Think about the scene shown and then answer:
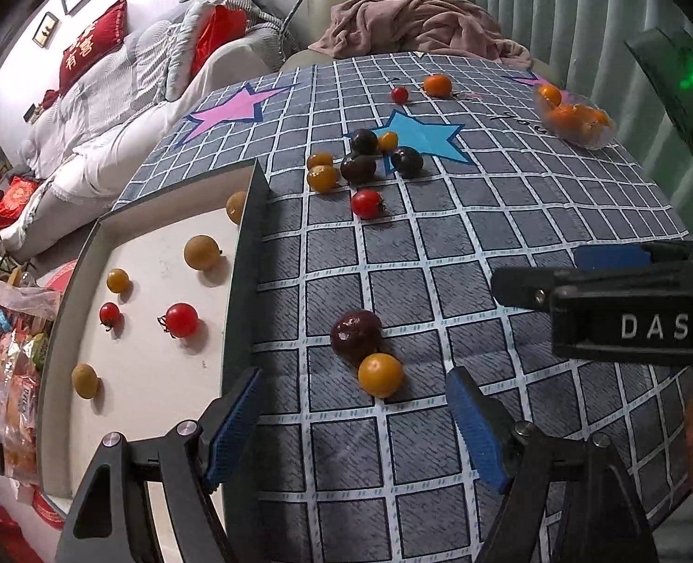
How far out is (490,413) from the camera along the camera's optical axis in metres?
0.075

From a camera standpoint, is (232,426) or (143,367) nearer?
(232,426)

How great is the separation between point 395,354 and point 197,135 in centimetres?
42.3

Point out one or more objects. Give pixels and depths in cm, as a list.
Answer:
- tray (163, 236): 22.5 cm
- dark plum (356, 336): 13.6 cm
- checked cloth (447, 264): 17.4 cm
- yellow tomato (379, 375): 12.6 cm

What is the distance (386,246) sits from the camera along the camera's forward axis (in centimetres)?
18.6

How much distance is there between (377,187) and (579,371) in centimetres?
19.7

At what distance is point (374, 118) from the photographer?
0.292 meters

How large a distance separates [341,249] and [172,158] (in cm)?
32.1

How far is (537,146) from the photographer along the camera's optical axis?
0.792 feet

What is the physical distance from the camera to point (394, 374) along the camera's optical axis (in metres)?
0.126

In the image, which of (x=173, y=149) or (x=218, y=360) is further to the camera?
(x=173, y=149)

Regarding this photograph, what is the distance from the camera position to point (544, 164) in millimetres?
222

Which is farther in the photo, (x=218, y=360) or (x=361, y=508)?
(x=218, y=360)

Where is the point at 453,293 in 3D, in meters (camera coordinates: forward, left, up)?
(0.162, -0.063, -0.007)

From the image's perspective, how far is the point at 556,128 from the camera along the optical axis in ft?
0.800

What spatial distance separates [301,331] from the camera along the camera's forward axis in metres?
0.161

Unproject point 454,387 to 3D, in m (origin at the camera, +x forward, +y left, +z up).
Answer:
(0.100, -0.042, -0.041)

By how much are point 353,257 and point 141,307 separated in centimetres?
17.0
